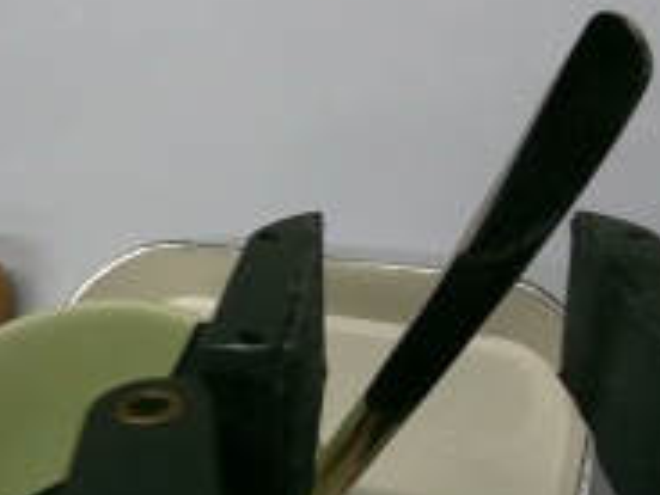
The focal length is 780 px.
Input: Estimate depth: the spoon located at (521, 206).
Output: approx. 2.5 in
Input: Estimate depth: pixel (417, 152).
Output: approx. 8.8 in
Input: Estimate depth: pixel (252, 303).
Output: approx. 3.2 in
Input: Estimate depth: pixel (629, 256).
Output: approx. 3.4 in
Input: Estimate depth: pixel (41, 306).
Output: approx. 10.1 in
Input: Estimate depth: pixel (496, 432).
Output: approx. 6.7 in
